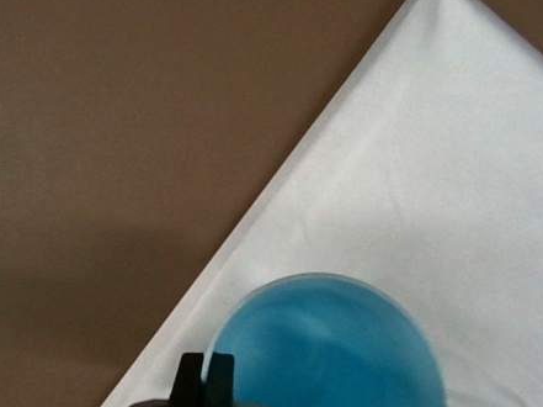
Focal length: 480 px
**Question:** Need depth of point (299, 82) from the camera.
A. 26.8 centimeters
B. 17.1 centimeters
**Answer:** A.

**Question:** Along the viewing direction, how far away is point (288, 221)?
A. 66.4 centimeters
B. 26.5 centimeters
C. 41.9 centimeters
**Answer:** B.

**Question:** Which one's nearer, point (294, 380) or point (366, 241)?
A. point (366, 241)
B. point (294, 380)
**Answer:** B.

**Question:** camera to point (402, 12) distance pls
A. 15.3 centimeters
B. 26.9 centimeters
**Answer:** B.

